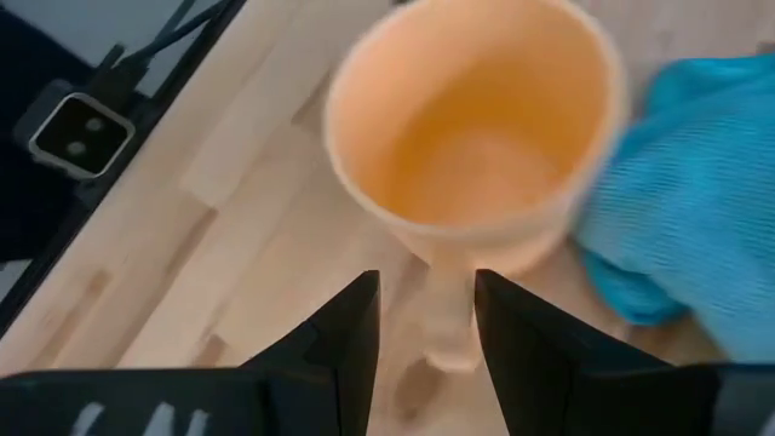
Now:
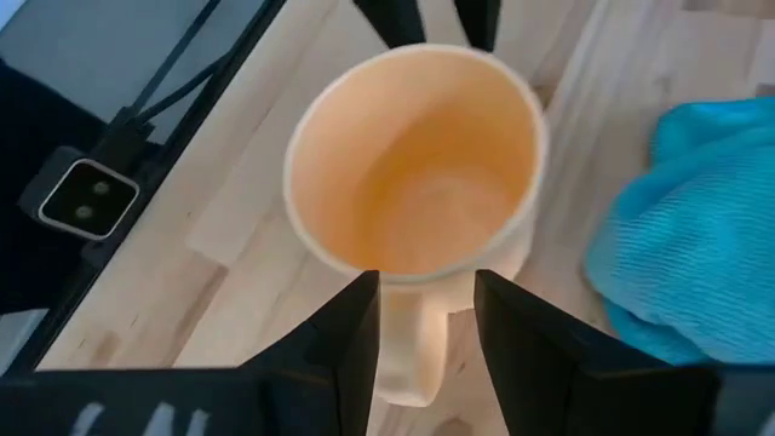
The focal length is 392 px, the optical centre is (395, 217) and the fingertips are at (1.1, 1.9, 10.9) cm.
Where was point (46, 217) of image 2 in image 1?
[39, 149]
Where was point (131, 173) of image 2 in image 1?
[125, 112]
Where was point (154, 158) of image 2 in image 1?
[150, 98]
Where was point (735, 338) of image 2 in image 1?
[702, 280]
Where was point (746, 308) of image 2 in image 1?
[715, 251]
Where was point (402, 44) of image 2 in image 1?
out of view
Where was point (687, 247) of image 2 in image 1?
[664, 192]
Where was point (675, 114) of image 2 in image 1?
[671, 69]
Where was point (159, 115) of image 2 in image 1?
[154, 55]
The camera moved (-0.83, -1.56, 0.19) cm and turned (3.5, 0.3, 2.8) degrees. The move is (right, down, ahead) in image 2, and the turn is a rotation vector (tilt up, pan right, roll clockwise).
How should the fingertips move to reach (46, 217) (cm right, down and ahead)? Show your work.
Same point in image 1: (39, 149)
Lens distortion: small
With the camera's turn undone = (39, 149) rotated by (-3.5, -0.3, -2.8) degrees = (36, 191)
Shift in y = 191 - 217 = -26 px
Pixels from centre = 191 - 217 = -26 px
Depth = (focal length * move down - pixels from centre * move ahead) / shift = (392 * (-1.56) - (-26) * 0.19) / (-26) = (-611.52 - (-4.94)) / (-26) = -606.58 / (-26) = 23.3 cm
Right of the camera: about -21.1 cm
Down from the camera: about 0.0 cm
Offset = (right, down, depth) - fingertips = (-21.1, 0.0, 23.3) - (1.1, 1.9, 10.9) = (-22.2, -1.9, 12.4) cm
Between the fingers? no
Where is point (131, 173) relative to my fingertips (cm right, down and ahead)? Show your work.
Same point in image 1: (125, 112)
Lens distortion: small
With the camera's turn undone = (125, 112) rotated by (-3.5, -0.3, -2.8) degrees = (121, 150)
Shift in y = 150 - 173 = -23 px
Pixels from centre = 150 - 217 = -67 px
Depth = (focal length * move down - pixels from centre * move ahead) / shift = (392 * (-1.56) - (-67) * 0.19) / (-23) = (-611.52 - (-12.73)) / (-23) = -598.79 / (-23) = 26.0 cm
Right of the camera: about -17.8 cm
Down from the camera: about -2.9 cm
Offset = (right, down, depth) - fingertips = (-17.8, -2.9, 26.0) - (1.1, 1.9, 10.9) = (-18.9, -4.8, 15.1) cm
Between the fingers? no
